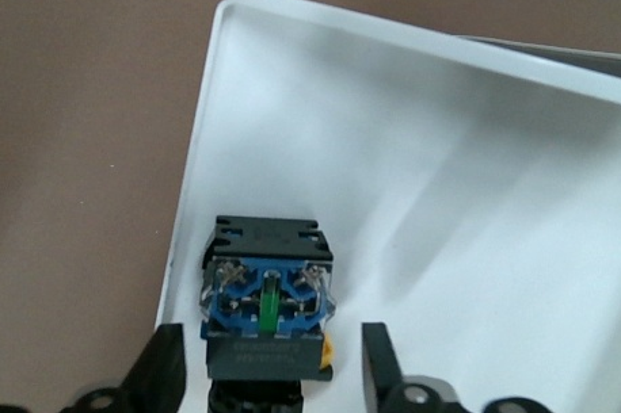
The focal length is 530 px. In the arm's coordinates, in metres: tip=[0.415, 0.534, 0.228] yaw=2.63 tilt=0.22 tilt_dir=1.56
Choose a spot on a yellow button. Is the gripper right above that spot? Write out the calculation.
Yellow button: pixel (266, 316)
Going straight down, the gripper lands at: (272, 347)
Gap right in the image ≈ -0.002 m
Gap up in the image ≈ 0.020 m
Image right, in the arm's axes = (cos(yaw), sin(yaw)) = (cos(2.63), sin(2.63)) = (-0.872, 0.490)
Image up, in the arm's axes = (-sin(yaw), cos(yaw)) = (-0.490, -0.872)
Move = gap right × image right + gap up × image up = -0.002 × (-0.872, 0.490) + 0.020 × (-0.490, -0.872) = (-0.008, -0.018) m
New position = tip + move = (0.415, 0.534) + (-0.008, -0.018) = (0.407, 0.516) m
Length of the move = √((-0.008)² + (-0.018)²) = 0.01970 m
Lined up (within 0.02 m)? 0.01970 < 0.02, so yes
